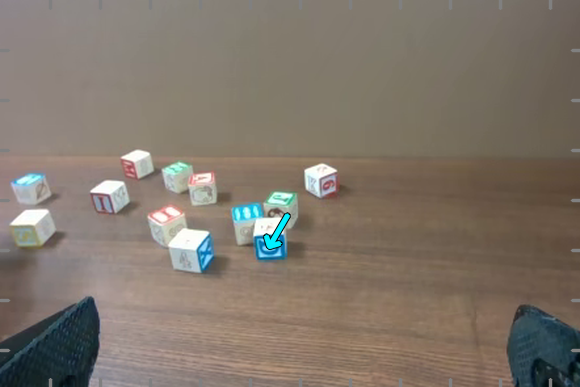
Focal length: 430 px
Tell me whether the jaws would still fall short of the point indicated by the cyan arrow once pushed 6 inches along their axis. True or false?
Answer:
true
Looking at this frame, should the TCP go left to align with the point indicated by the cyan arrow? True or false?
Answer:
true
